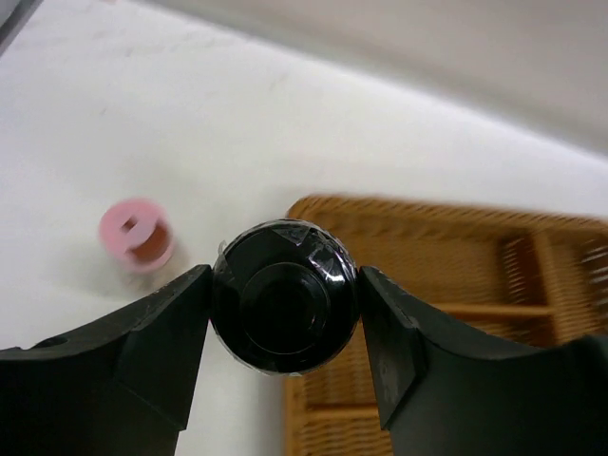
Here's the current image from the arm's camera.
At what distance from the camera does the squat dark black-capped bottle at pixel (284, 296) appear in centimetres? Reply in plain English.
Close to 13 centimeters.
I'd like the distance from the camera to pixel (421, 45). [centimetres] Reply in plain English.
Depth: 48 centimeters.
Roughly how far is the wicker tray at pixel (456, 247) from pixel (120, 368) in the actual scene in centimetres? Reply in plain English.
roughly 41 centimeters
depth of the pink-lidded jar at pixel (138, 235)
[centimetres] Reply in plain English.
About 26 centimeters from the camera.
